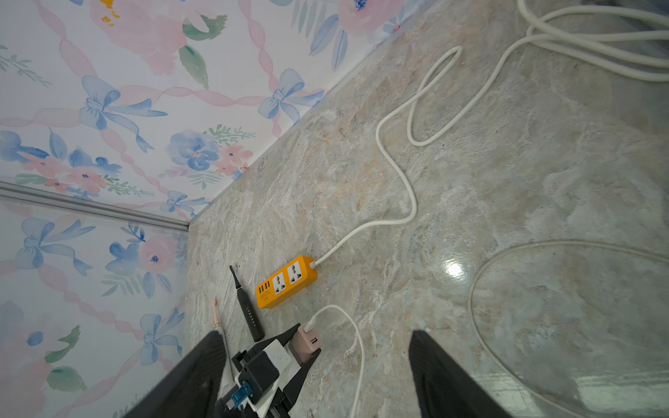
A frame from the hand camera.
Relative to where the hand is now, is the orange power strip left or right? left
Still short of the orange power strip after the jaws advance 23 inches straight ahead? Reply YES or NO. NO
